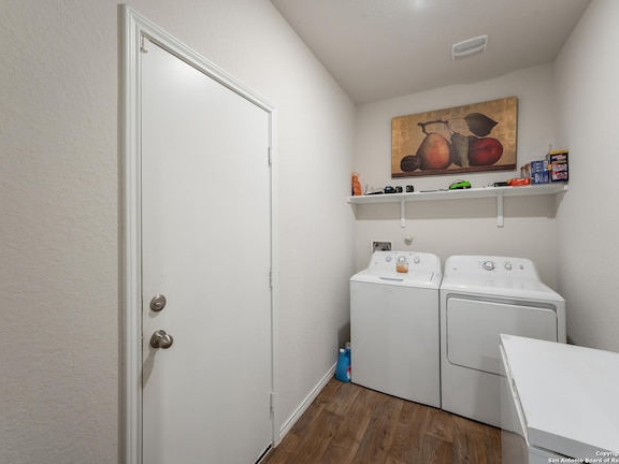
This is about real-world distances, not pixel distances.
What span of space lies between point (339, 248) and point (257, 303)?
4.01 feet

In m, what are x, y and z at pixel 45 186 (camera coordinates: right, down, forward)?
(-0.71, -0.12, 0.69)

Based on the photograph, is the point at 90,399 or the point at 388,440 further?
the point at 388,440

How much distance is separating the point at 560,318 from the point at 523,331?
203 millimetres

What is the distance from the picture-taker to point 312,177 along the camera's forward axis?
206cm

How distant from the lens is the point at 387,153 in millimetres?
2884

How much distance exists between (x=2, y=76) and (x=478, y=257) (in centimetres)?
279

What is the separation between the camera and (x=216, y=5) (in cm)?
122

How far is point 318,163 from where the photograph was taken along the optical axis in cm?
217

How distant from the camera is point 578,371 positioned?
39.0 inches

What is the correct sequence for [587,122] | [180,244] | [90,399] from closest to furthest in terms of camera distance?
[90,399]
[180,244]
[587,122]

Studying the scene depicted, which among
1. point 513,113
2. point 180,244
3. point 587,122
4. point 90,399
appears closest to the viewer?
point 90,399

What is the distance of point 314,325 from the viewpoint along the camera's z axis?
2.10 meters

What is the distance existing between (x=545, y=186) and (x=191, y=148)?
2420mm

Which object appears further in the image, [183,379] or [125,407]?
[183,379]

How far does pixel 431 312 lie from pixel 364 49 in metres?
2.02

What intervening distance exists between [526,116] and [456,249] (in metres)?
1.26

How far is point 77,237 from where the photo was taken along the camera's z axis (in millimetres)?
751

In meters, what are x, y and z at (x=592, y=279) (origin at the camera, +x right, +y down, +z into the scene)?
(1.65, 0.28, 1.66)

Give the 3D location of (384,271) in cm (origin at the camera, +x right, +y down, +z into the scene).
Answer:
(68, 36, 251)

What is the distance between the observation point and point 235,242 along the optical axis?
1.33 meters

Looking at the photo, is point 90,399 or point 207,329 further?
point 207,329

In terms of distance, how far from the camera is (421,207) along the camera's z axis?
2.71m
